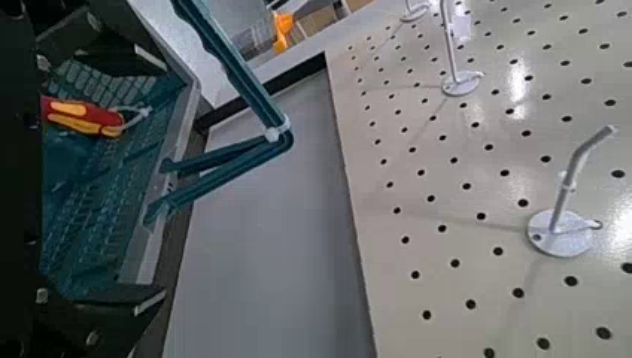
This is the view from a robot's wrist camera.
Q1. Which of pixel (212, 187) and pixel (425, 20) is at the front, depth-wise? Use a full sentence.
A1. Of pixel (212, 187) and pixel (425, 20), nearest the camera position is pixel (212, 187).

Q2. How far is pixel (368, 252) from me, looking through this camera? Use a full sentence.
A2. Looking through the camera, pixel (368, 252) is about 10.3 inches away.

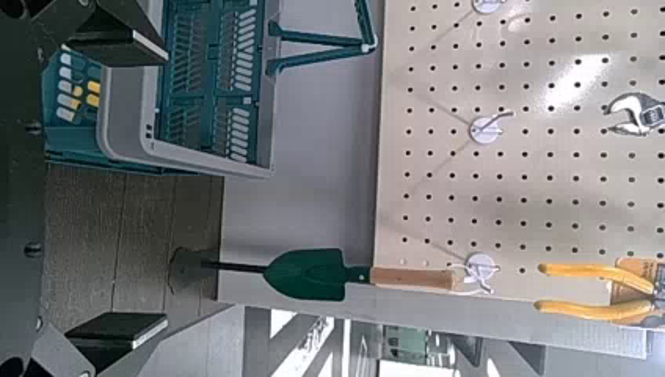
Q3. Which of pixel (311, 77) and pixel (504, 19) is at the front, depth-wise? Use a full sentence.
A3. Of pixel (311, 77) and pixel (504, 19), nearest the camera position is pixel (504, 19).

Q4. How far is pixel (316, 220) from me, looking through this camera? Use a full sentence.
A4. Looking through the camera, pixel (316, 220) is about 20.5 inches away.

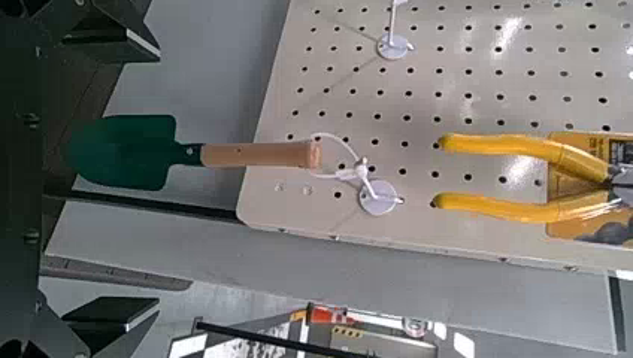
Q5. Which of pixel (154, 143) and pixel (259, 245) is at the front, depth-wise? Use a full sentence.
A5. Of pixel (154, 143) and pixel (259, 245), nearest the camera position is pixel (154, 143).

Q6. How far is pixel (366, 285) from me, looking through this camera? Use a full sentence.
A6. Looking through the camera, pixel (366, 285) is about 12.1 inches away.

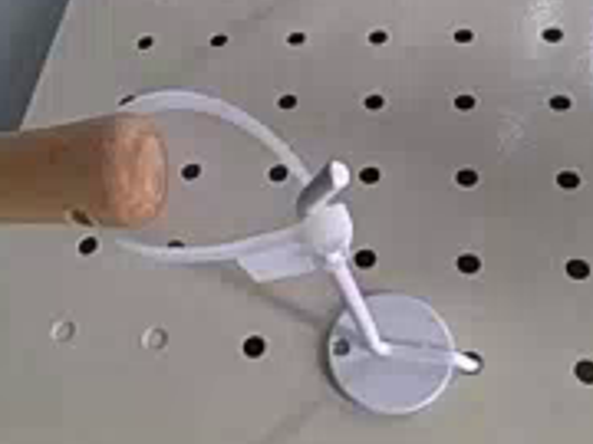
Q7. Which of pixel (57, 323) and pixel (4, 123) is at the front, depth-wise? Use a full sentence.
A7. Of pixel (57, 323) and pixel (4, 123), nearest the camera position is pixel (57, 323).

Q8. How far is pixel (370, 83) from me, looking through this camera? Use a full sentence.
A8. Looking through the camera, pixel (370, 83) is about 9.5 inches away.

